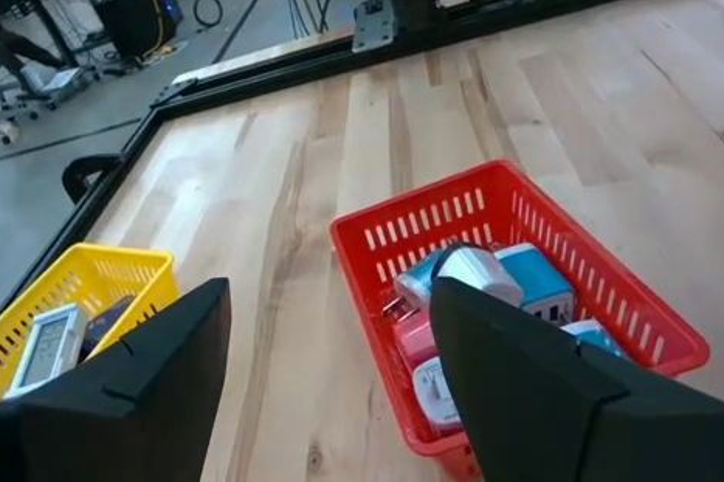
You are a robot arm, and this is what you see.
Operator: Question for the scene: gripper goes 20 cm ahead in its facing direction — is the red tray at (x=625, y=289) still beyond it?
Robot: No
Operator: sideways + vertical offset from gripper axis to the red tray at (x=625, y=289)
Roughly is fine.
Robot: Move the gripper 0.13 m right and 0.05 m down.
